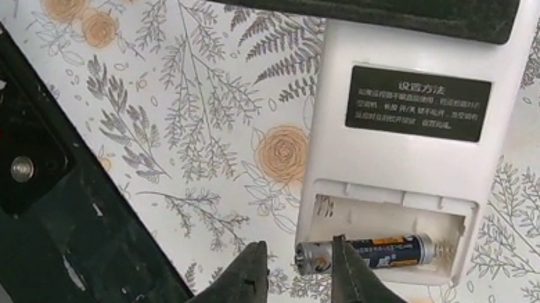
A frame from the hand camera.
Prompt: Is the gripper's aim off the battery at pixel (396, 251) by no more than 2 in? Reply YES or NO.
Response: YES

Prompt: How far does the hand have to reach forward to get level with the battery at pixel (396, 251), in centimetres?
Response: 0.8

